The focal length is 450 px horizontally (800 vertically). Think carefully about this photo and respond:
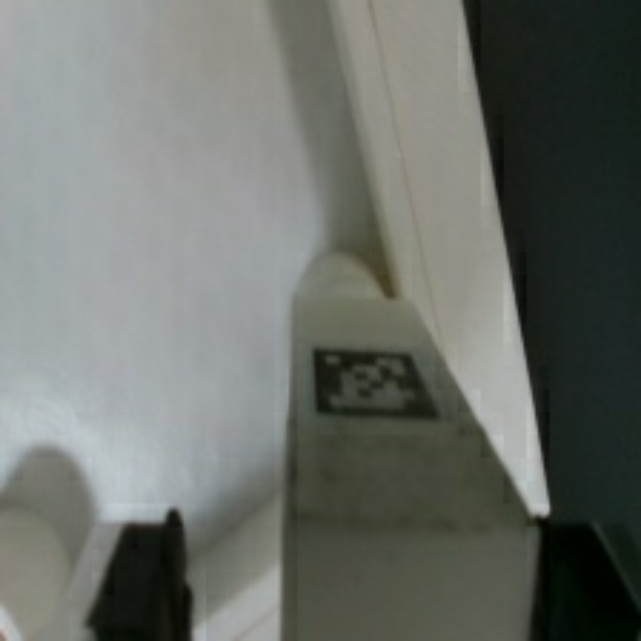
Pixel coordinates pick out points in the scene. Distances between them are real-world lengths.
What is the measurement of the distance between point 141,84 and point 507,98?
10.9cm

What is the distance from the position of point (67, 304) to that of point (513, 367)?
0.423 ft

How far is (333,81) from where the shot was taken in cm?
13.3

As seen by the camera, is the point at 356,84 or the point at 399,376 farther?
the point at 356,84

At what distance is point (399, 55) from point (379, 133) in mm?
11

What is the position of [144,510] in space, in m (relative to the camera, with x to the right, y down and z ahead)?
(-0.058, 0.035, 0.146)

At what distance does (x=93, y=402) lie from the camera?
14.0 cm

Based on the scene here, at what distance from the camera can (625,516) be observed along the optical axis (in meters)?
0.167

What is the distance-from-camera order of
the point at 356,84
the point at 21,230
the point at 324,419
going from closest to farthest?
the point at 324,419
the point at 356,84
the point at 21,230

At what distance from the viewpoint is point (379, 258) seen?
140 millimetres

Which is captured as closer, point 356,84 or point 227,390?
point 356,84

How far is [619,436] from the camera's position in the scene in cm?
16.2

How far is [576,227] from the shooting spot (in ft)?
0.489

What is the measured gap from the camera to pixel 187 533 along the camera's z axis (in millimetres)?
148

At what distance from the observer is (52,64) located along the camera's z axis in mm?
125

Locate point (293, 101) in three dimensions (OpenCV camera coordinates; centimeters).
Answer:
(-0.9, -3.5, 13.2)

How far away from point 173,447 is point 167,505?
1.1 centimetres

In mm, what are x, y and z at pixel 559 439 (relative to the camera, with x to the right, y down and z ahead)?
(82, 25, 160)

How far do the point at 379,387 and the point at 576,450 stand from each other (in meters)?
0.114

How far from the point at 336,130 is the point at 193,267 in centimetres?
4.9

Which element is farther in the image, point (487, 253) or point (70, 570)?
point (70, 570)

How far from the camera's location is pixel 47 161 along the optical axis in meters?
0.129

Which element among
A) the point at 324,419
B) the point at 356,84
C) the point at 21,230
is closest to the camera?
the point at 324,419
